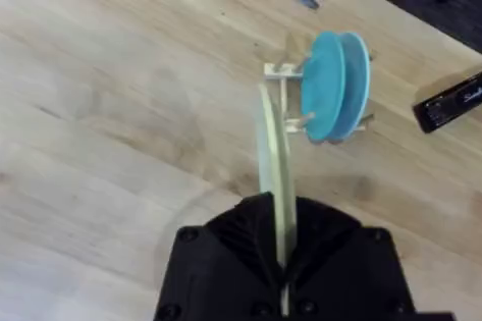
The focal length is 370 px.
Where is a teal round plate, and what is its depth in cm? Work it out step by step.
Location: (323, 70)
Edges: (323, 32), (323, 140)
Size in the image = 140 - 32 = 108 px
Real size ~ 11.5 cm
Distance = focal length * real size / size in the image = 370 * 11.5 / 108 = 39.4 cm
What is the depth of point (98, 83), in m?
0.423
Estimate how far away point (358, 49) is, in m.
0.368
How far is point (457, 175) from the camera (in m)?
0.507
